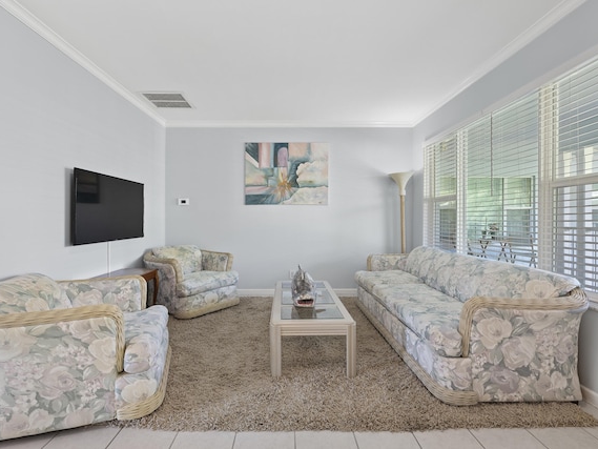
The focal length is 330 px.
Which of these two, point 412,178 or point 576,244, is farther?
point 412,178

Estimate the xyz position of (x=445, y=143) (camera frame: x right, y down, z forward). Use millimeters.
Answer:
(1754, -974, 3961)

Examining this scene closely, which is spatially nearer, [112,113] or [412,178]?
[112,113]

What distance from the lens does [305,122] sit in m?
4.64

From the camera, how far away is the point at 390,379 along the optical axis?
2.31 meters

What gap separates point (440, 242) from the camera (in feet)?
13.5

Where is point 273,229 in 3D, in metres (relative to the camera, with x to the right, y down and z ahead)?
(-0.37, 0.08, 4.73)

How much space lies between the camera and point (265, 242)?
474 centimetres

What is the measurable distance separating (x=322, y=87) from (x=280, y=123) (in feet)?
4.21

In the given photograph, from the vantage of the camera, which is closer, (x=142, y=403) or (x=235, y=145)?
(x=142, y=403)

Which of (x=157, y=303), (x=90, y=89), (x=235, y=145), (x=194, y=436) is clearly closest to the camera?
(x=194, y=436)

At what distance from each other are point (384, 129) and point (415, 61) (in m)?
1.85

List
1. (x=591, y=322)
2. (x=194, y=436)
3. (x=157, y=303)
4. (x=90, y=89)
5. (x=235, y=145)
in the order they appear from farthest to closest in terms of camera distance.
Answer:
(x=235, y=145) > (x=157, y=303) > (x=90, y=89) > (x=591, y=322) > (x=194, y=436)

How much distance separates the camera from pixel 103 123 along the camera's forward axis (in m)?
3.22

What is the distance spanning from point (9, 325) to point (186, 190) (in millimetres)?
3265

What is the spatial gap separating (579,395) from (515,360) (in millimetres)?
459

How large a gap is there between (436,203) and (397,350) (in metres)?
2.23

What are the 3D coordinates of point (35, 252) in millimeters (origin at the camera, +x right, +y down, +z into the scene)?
(-1962, 211, 2369)

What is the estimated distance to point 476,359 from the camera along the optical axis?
78.7 inches

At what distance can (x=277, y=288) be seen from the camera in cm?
333

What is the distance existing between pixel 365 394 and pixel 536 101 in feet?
8.23

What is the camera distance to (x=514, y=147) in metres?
2.79

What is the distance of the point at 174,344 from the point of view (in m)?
2.96
